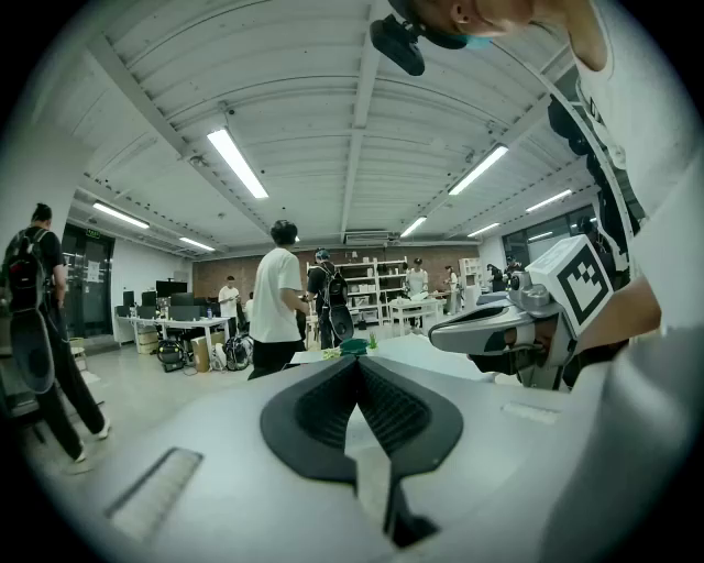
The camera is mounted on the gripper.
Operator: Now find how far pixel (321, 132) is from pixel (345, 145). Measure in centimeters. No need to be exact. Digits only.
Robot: 36
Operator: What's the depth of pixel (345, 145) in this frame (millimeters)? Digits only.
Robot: 1729
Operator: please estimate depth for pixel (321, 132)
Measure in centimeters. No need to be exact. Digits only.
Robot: 148
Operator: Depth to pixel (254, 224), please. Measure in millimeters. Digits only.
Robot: 3161
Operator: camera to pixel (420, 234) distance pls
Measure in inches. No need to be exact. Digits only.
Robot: 188
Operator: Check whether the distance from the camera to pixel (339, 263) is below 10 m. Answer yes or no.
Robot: Yes.
